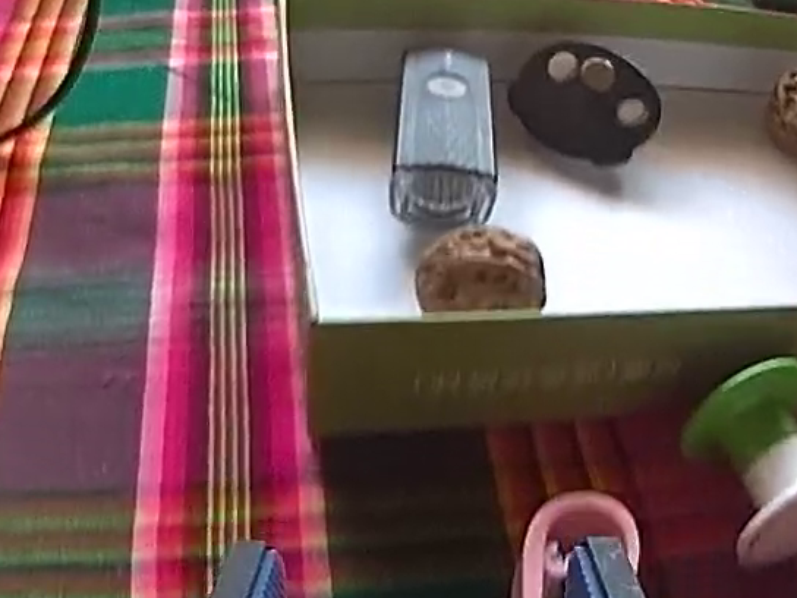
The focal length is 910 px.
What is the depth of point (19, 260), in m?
0.221
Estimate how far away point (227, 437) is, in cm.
19.0
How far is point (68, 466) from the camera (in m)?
0.180
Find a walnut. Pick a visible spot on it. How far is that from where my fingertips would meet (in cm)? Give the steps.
Where the fingertips would meet: pixel (420, 570), depth ≈ 13.1 cm
Walnut: pixel (482, 267), depth ≈ 19.8 cm
Ahead = object depth - fingertip depth = 19.8 - 13.1 = 6.7 cm
Right of the fingertips ≈ 1.4 cm
Down from the fingertips ≈ -5.0 cm
Total distance = √(ahead² + right² + down²) = √(6.7² + 1.4² + (-5.0)²) = 8.5 cm
